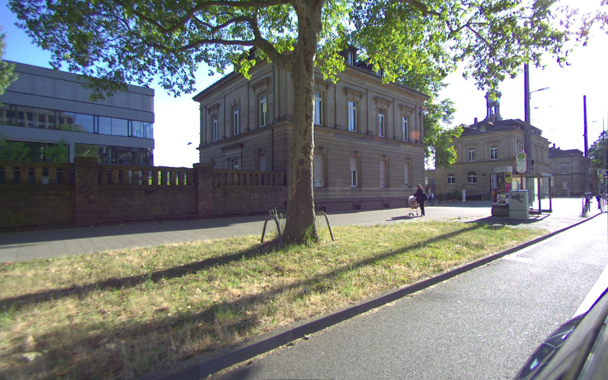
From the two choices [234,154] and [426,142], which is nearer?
[234,154]

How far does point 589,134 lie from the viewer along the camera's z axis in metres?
40.6

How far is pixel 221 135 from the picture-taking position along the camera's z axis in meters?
24.9

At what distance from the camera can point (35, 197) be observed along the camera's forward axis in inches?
436

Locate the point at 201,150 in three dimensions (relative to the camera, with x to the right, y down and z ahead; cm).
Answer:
(-871, -301, 2773)

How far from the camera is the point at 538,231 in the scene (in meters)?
10.7

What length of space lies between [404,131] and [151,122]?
36223mm

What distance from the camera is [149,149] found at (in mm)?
42288

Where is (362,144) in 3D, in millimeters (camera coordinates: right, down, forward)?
(4512, -2882, 22666)

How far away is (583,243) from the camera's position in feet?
29.1

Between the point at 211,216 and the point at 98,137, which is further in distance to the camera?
the point at 98,137

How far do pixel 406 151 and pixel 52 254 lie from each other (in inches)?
970

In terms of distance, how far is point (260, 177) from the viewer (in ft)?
56.7

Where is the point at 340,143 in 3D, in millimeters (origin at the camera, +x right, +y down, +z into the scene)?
(2730, -2780, 21251)

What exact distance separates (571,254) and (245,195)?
42.7 feet

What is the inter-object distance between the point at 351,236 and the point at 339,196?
1200cm

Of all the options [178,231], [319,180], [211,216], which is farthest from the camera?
[319,180]

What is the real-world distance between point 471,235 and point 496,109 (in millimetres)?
58221

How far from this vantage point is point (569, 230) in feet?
40.2

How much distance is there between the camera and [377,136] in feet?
77.3

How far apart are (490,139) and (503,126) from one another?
2467 mm

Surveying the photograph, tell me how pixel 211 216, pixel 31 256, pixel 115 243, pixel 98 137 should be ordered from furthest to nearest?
pixel 98 137
pixel 211 216
pixel 115 243
pixel 31 256

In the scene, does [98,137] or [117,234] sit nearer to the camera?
[117,234]
